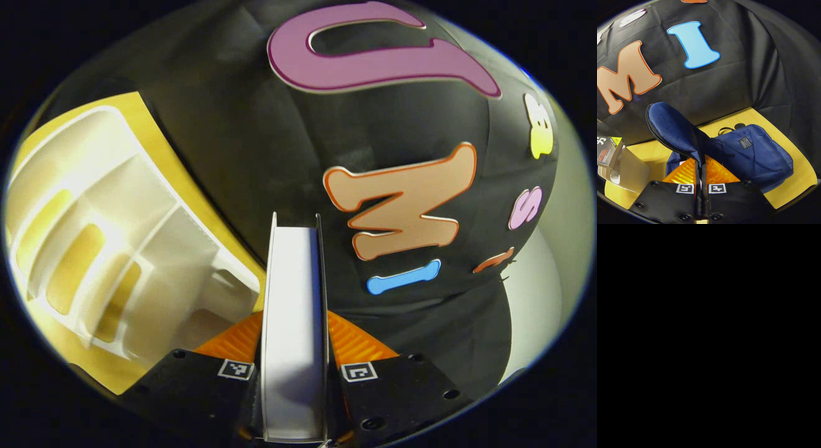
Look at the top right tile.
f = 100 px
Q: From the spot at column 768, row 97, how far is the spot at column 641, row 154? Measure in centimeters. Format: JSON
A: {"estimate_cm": 91}
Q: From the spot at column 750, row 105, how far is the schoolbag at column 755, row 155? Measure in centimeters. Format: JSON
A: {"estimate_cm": 42}
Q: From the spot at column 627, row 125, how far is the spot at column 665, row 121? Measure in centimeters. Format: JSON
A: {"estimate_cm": 53}
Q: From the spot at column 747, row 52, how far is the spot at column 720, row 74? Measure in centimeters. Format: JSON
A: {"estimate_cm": 22}
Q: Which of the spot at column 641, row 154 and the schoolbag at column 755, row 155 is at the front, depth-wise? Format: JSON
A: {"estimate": "schoolbag at column 755, row 155"}
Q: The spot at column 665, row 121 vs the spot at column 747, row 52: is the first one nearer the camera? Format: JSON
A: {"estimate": true}
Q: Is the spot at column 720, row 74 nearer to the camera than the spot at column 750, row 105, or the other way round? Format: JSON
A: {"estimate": "spot at column 720, row 74"}
